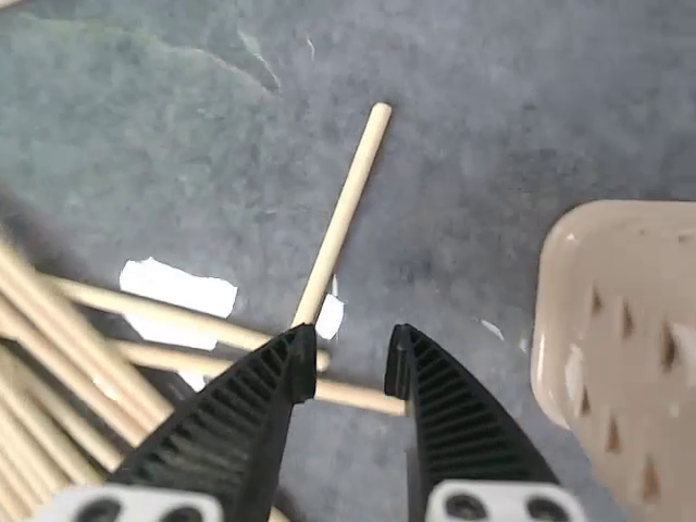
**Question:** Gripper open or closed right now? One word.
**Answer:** Open

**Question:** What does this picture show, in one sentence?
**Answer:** A wrist-camera view of a black gripper above thin wooden sticks on a grey surface, with a slotted beige plastic item off to the right.

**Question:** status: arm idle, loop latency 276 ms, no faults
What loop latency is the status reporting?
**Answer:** 276 ms

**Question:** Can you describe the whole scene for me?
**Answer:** A black ridged two-finger gripper reaches in from the bottom edge over a dark grey, mottled surface with some shiny reflections. Several thin light-wood sticks lie at the lower left and centre, with one pointing up towards the top of the view. At the right edge there's part of a beige plastic item with rounded corners and slots.

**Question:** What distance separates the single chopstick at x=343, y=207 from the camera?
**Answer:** 161 mm.

